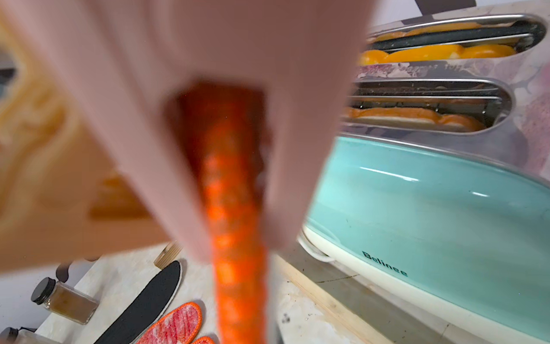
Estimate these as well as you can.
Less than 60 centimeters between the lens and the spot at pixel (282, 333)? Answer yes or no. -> Yes
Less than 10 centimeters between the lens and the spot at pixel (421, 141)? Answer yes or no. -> No
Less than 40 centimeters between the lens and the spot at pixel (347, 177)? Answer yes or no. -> Yes
